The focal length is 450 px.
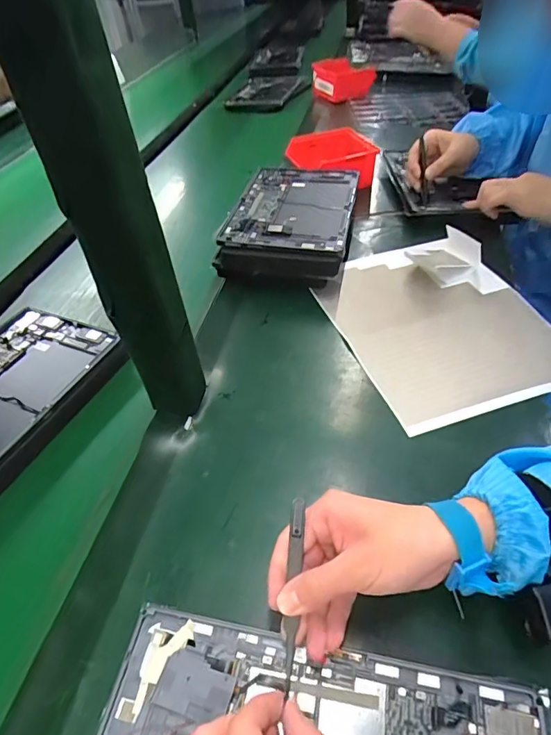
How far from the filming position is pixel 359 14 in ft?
4.362

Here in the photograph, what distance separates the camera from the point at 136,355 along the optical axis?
397 millimetres

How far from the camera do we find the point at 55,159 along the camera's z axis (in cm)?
27.3

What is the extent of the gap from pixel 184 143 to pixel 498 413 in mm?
1137

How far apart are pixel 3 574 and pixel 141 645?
0.212 meters

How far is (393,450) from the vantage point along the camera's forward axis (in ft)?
1.375

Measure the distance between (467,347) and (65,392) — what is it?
490 mm

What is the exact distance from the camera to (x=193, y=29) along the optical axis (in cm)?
172.0

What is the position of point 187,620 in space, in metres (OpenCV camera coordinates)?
(-0.060, 0.172, 0.305)

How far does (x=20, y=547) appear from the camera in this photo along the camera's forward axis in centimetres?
43.5

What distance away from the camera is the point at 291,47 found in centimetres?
145.6

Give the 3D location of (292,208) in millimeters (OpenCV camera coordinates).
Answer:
(25, -232, 651)

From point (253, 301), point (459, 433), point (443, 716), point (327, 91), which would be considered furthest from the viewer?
point (327, 91)

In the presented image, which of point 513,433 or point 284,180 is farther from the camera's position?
point 284,180

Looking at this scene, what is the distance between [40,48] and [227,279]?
36.3 centimetres

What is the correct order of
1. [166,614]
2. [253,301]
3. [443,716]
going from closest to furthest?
[443,716]
[166,614]
[253,301]

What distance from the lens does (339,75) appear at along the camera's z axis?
42.83 inches

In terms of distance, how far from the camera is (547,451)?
338mm

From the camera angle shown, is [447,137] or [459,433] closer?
[459,433]

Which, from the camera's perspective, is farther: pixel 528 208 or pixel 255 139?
pixel 255 139

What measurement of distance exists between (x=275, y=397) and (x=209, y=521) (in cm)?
14.8

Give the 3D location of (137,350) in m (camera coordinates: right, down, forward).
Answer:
(-0.120, -0.015, 0.388)

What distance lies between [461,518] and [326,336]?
0.926 ft
